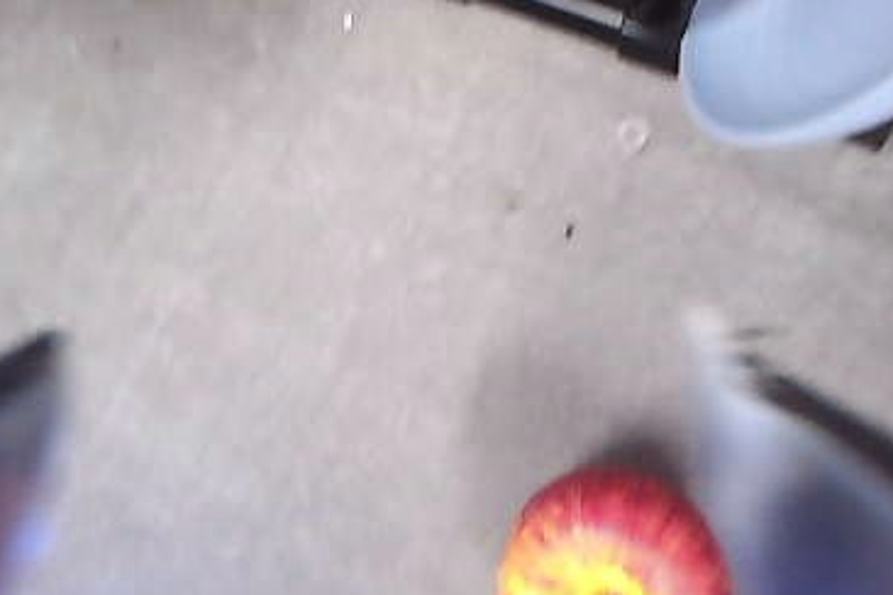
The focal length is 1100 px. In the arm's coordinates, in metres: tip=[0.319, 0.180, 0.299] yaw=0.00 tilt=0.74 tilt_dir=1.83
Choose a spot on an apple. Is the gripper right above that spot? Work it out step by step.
Apple: at (613, 593)
Spot straight below the gripper: (563, 478)
Offset right in the picture: about 0.028 m
Offset up in the picture: about -0.023 m
Picture right, in the arm's axes = (cos(yaw), sin(yaw)) = (cos(0.00), sin(0.00)) = (1.000, 0.000)
Picture up, in the arm's axes = (-sin(yaw), cos(yaw)) = (0.000, 1.000)
Move = offset right * picture right + offset up * picture up = 0.028 * (1.000, 0.000) + (-0.023) * (0.000, 1.000) = (0.028, -0.023) m
Target = tip + move = (0.319, 0.180) + (0.028, -0.023) = (0.347, 0.157) m
Length of the move = sqrt(0.028^2 + (-0.023)^2) = 0.036 m
Lined up (within 0.02 m)? 0.036 >= 0.02, so no
